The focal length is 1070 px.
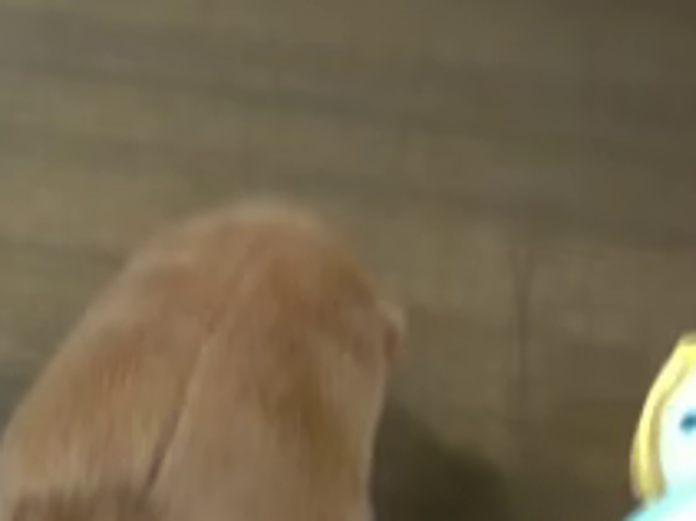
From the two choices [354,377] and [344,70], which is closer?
[354,377]

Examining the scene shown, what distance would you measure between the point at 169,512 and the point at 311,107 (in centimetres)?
24.7

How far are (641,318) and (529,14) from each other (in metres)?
0.18

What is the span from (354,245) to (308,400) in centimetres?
15.9

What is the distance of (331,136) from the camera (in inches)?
16.14

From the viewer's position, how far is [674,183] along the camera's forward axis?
1.369 ft

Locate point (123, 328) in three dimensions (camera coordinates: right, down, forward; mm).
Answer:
(-45, 14, 211)

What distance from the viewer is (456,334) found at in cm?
34.4

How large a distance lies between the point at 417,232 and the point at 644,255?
0.07 m

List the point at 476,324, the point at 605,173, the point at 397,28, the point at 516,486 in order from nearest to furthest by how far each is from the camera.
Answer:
the point at 516,486 → the point at 476,324 → the point at 605,173 → the point at 397,28

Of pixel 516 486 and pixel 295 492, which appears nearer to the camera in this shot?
pixel 295 492

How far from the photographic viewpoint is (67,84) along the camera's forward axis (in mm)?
413

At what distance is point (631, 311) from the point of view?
1.192 feet

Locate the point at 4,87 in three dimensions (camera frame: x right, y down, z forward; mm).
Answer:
(-135, -69, 405)

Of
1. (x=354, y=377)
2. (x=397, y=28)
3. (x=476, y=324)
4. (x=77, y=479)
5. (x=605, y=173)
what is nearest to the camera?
(x=77, y=479)

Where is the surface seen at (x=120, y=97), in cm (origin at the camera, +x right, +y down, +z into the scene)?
(-8.8, -6.4, 41.0)

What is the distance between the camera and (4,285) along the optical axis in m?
0.33

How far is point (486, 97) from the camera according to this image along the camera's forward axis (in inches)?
17.41

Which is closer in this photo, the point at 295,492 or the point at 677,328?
the point at 295,492

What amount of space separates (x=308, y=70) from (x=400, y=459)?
0.19 metres

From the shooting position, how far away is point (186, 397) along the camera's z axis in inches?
7.97

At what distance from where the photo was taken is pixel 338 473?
219 millimetres

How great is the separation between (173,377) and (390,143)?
223mm
